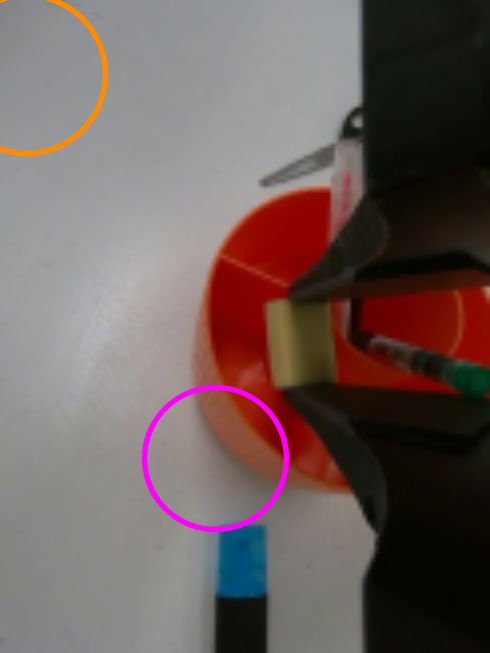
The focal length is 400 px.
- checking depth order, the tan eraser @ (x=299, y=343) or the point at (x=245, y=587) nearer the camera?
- The tan eraser @ (x=299, y=343).
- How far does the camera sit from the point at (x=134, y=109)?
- 31.8 cm.
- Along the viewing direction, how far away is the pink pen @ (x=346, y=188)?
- 12.4 cm.
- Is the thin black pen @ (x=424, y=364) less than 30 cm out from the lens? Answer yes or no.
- Yes.
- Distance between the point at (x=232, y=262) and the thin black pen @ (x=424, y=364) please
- 8.9 cm.
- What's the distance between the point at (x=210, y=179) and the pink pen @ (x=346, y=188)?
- 20.7 cm.
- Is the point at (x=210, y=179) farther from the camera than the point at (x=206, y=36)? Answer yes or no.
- No.
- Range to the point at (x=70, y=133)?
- 29.7 cm.
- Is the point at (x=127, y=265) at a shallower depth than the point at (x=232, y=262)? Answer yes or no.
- No.
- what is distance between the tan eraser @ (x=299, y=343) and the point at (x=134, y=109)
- 27.5 cm.
